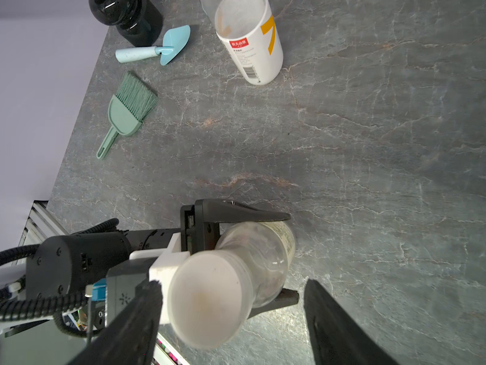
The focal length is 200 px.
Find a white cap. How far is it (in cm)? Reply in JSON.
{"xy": [210, 299], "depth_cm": 9.6}
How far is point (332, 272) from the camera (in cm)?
25.3
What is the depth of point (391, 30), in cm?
26.2
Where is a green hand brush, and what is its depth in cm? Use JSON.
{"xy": [133, 100], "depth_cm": 44.2}
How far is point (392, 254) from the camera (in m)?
0.231
